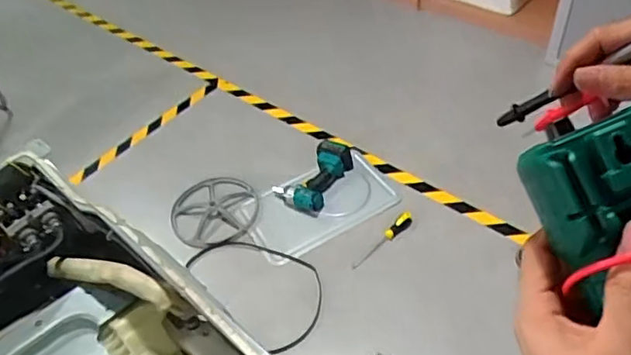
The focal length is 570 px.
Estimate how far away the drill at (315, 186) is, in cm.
176.6
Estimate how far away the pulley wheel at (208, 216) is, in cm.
183.5
